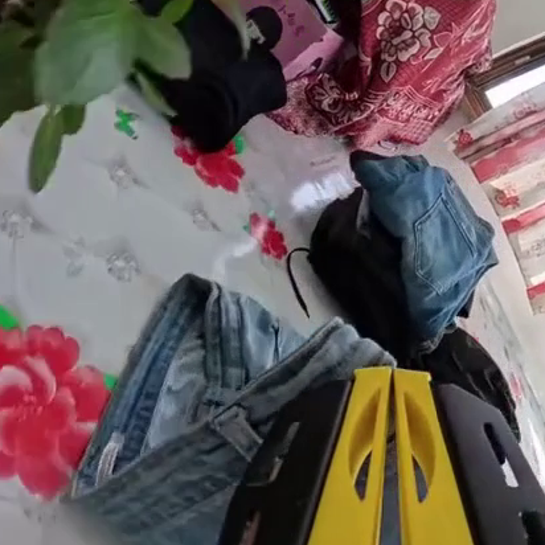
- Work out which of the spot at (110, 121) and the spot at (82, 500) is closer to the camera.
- The spot at (82, 500).
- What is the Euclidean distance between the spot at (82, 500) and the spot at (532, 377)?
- Approx. 2496 mm.
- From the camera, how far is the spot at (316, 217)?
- Approx. 761 mm.
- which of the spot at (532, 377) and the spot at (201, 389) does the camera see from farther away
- The spot at (532, 377).
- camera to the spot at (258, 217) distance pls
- Approx. 616 mm.
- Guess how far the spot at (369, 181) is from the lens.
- Approx. 573 mm.
